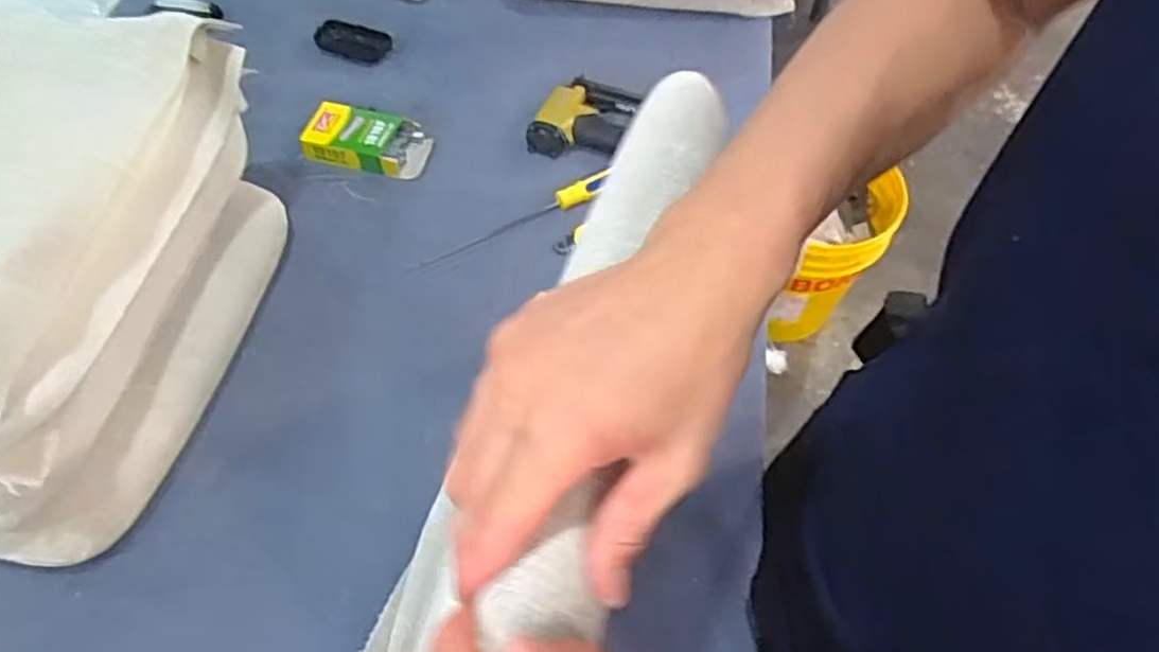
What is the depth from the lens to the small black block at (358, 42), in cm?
106.9
